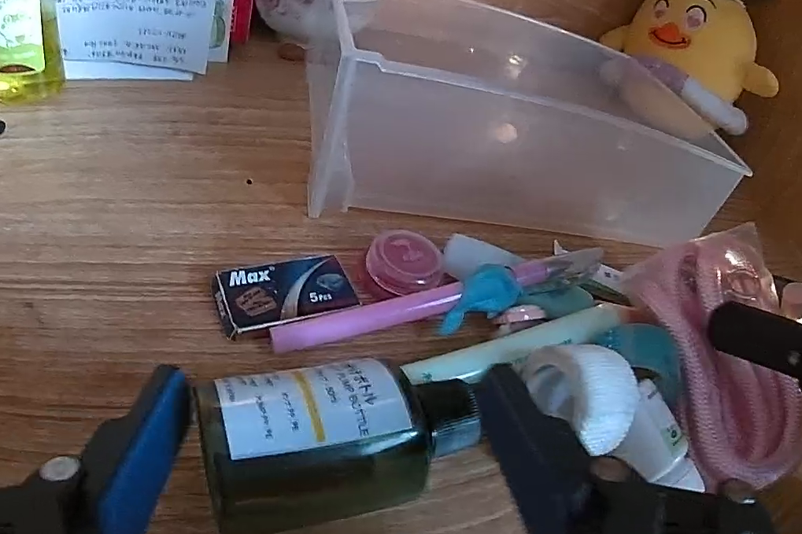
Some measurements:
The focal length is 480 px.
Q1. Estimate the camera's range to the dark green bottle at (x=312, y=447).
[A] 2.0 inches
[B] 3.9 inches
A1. B

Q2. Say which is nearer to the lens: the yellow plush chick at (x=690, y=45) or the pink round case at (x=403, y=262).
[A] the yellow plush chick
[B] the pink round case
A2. B

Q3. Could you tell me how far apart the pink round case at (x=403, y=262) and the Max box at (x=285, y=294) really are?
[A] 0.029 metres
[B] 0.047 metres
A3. B

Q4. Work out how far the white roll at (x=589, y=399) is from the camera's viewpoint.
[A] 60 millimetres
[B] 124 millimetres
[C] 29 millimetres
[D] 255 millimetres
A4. B

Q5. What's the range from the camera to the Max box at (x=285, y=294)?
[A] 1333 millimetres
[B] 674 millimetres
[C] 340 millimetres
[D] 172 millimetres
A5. D

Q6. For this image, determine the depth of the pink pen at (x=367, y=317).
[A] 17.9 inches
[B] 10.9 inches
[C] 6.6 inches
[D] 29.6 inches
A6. C

